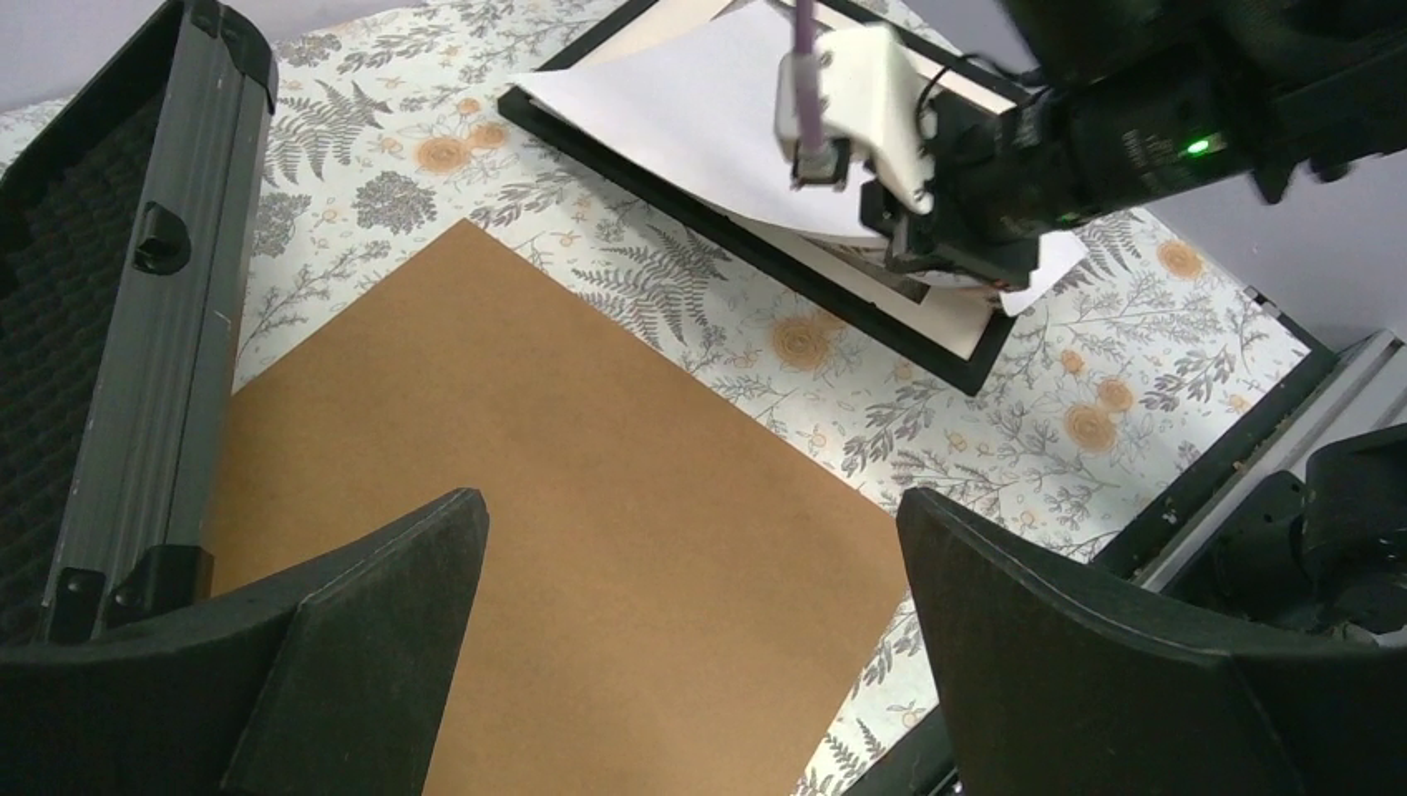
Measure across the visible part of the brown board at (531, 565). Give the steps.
True size ≈ 40.0 cm
Edges: (261, 376), (808, 758)
Size in pixels = √((808 - 261)² + (758 - 376)²) = 667 px
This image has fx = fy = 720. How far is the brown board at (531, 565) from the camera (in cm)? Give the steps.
Depth = focal length · true size / size in pixels = 720 · 40.0 / 667 = 43.2 cm
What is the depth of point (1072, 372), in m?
0.538
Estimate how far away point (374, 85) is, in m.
0.578
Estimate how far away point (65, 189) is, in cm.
40.4
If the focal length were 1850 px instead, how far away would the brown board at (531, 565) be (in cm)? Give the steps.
Depth = focal length · true size / size in pixels = 1850 · 40.0 / 667 = 110.9 cm
